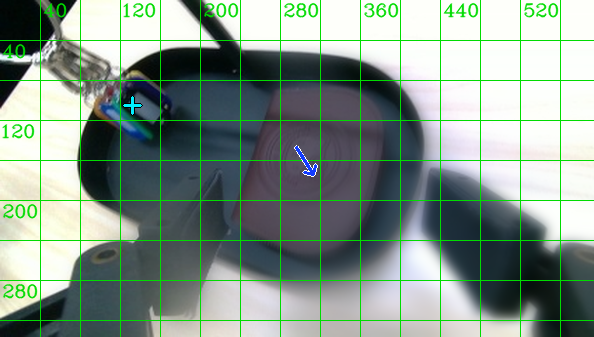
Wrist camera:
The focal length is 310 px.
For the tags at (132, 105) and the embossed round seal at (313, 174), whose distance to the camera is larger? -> tags
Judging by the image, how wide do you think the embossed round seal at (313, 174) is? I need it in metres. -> 0.059
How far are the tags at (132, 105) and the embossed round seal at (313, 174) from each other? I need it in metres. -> 0.164
